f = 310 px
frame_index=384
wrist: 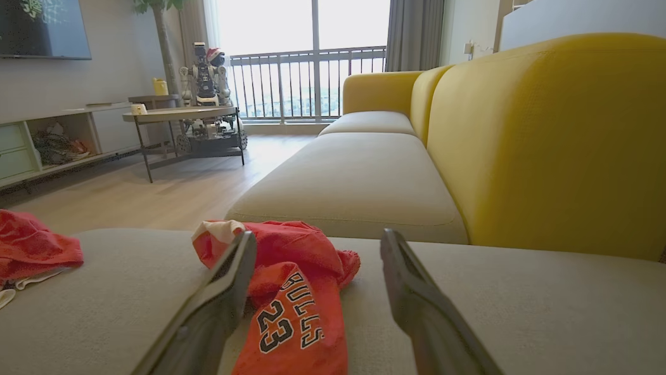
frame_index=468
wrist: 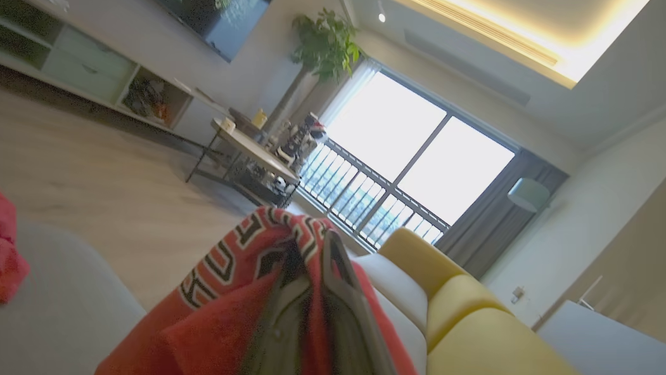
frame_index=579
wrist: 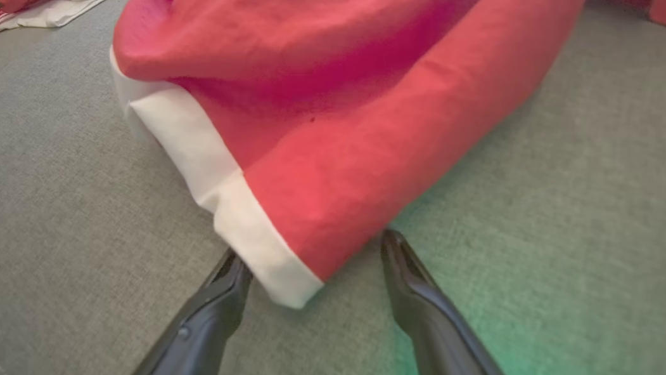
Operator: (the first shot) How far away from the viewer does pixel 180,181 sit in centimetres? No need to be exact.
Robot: 203 centimetres
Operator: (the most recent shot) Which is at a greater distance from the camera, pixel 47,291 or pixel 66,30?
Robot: Pixel 66,30
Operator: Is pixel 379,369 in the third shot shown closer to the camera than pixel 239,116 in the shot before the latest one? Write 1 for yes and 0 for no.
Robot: 1
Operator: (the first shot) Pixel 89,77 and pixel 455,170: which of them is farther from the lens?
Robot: Pixel 89,77
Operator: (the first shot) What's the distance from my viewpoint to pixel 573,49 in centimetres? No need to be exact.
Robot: 49 centimetres
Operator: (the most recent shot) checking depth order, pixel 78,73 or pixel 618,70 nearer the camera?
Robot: Pixel 618,70
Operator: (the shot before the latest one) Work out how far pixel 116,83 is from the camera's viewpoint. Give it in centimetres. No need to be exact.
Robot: 179 centimetres
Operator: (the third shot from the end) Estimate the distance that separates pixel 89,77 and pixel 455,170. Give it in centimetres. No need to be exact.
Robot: 280 centimetres
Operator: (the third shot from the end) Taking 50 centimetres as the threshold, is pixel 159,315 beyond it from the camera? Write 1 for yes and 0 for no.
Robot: 0
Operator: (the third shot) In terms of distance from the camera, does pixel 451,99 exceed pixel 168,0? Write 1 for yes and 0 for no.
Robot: 0
